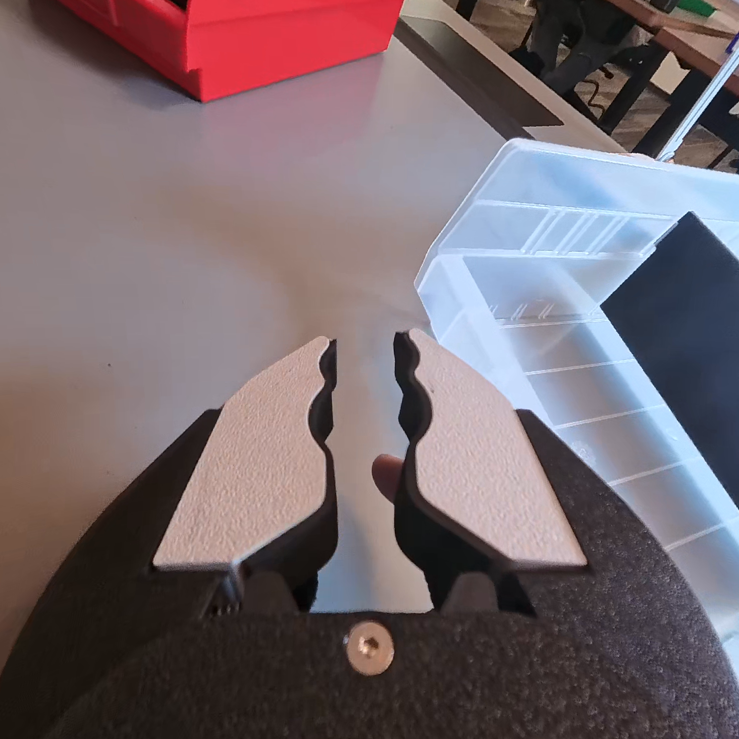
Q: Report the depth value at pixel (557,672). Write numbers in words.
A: Forty-eight millimetres.
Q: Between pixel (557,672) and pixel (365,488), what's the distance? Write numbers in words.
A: One hundred twenty-seven millimetres.
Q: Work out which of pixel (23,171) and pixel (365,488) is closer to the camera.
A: Pixel (365,488).
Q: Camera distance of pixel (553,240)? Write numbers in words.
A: Two hundred eight millimetres.
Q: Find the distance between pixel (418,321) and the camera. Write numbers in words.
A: Two hundred thirty-five millimetres.
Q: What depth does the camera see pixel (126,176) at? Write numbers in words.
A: Two hundred thirty millimetres.
